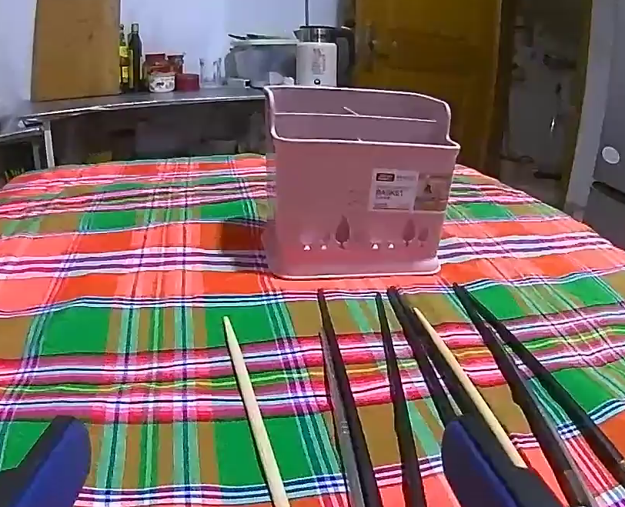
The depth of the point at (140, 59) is 158 cm.
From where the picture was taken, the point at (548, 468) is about 20 cm away.
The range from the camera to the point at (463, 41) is 194 cm.
